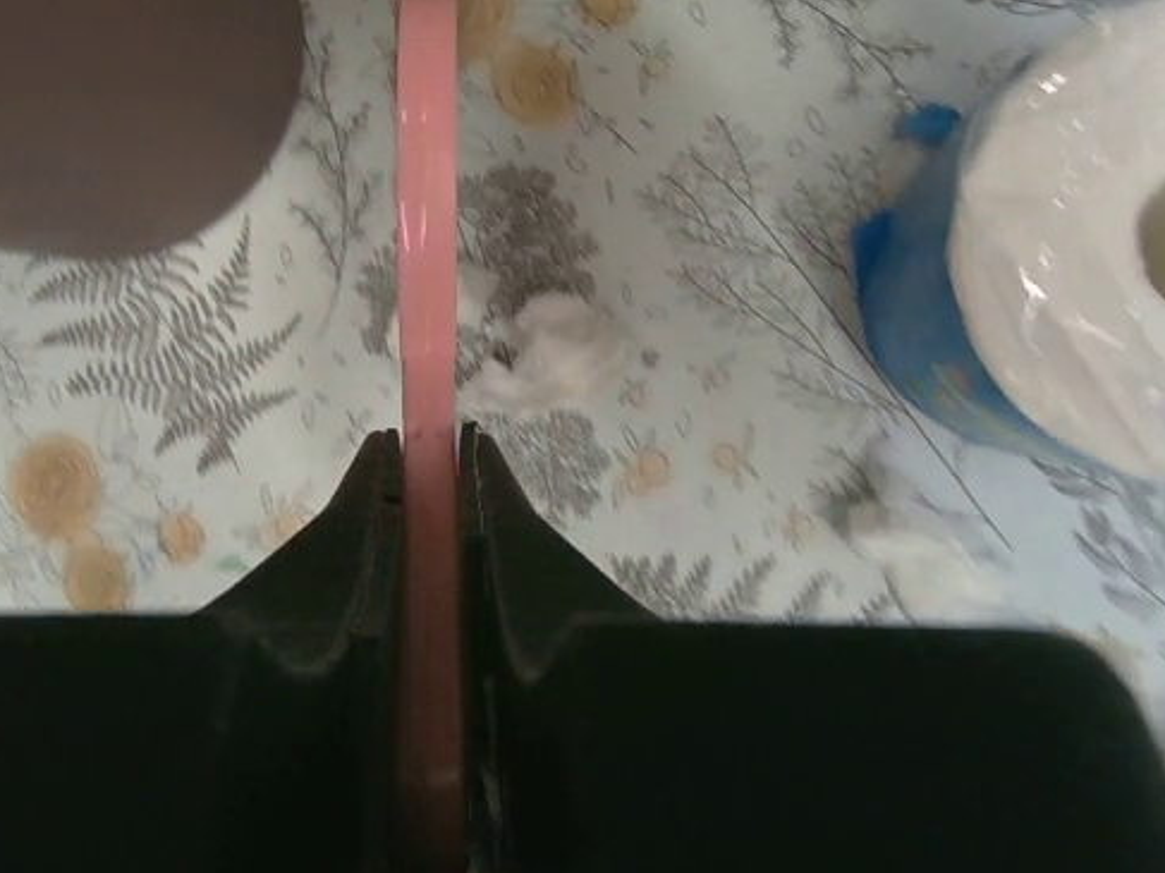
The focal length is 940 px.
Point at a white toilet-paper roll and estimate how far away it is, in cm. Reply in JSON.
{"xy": [1080, 233], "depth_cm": 20.6}
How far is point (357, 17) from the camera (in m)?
0.35
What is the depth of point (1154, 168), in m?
0.20
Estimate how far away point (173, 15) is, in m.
0.25
